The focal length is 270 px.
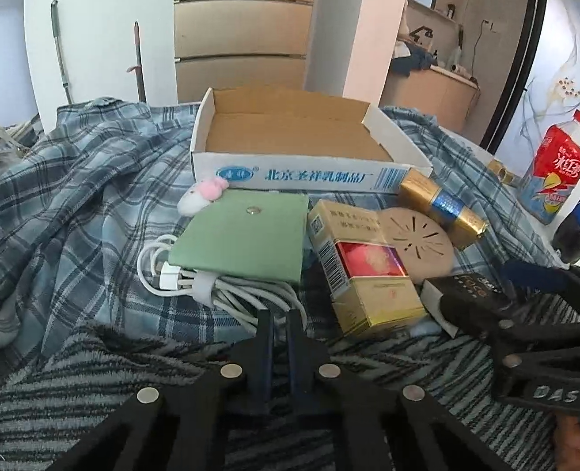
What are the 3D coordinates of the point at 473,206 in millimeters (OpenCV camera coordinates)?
(227, -38, 279)

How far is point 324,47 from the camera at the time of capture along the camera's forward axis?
1.247 meters

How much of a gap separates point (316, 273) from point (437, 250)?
0.353 feet

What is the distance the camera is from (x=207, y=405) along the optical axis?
0.197ft

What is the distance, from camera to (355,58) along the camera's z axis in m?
1.073

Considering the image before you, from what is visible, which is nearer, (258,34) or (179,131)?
(179,131)

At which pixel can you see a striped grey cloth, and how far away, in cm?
(111, 373), 8.6 cm

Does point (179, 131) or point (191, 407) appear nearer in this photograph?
point (191, 407)

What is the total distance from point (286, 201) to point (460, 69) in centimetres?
206.9

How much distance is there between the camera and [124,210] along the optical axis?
0.207 meters

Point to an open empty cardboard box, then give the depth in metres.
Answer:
[301, 142], 0.322 metres

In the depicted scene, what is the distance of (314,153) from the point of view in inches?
12.17

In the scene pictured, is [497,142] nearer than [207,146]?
No

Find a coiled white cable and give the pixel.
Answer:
(235, 289)

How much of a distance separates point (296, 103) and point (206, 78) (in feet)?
2.476

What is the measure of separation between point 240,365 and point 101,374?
6.7 centimetres

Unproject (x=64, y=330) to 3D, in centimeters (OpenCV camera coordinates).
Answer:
(-14.3, 5.9, 12.0)

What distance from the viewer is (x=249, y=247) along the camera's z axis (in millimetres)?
145

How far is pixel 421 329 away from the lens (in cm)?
16.3

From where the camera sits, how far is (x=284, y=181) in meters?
0.244

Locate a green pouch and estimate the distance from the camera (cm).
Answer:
[243, 235], 15.3 cm

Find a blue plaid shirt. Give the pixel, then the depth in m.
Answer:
(58,196), 0.185 m
